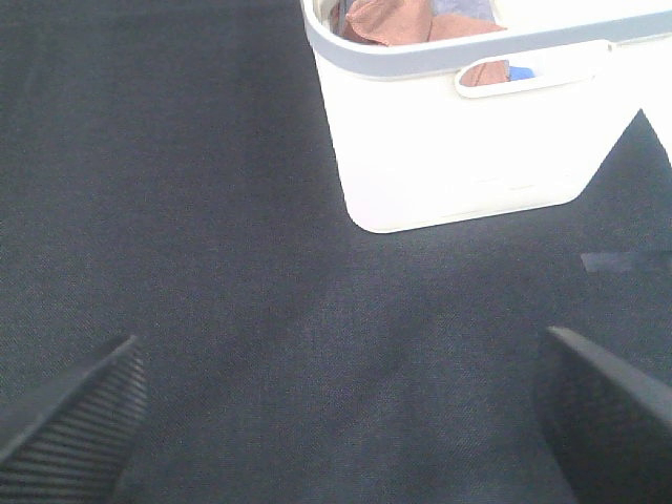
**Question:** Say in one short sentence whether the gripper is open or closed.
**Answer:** The gripper is open.

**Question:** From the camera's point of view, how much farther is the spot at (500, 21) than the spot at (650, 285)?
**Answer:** 17.5 cm

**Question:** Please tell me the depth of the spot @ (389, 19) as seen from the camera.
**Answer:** 47.9 cm

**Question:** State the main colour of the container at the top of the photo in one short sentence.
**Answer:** The container is mainly white.

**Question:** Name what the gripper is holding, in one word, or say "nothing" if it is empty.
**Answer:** Nothing

